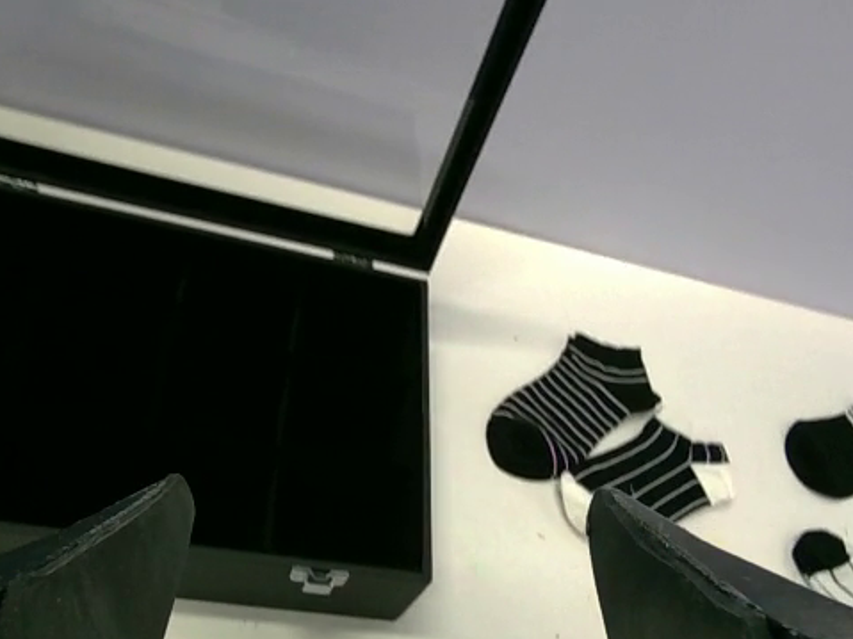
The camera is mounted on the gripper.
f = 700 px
- I need the sock at pixel [551, 422] at the latch at pixel [317, 582]. Do I move it left or right in the picture?
- left
- Compared to the latch at pixel [317, 582], is the sock at pixel [551, 422] down or up on screen?
- up
- width of the sock at pixel [551, 422] more than 6 centimeters?
- yes
- Quick one: is the sock at pixel [551, 422] farther from the lens than the latch at pixel [317, 582], or closer?
- farther
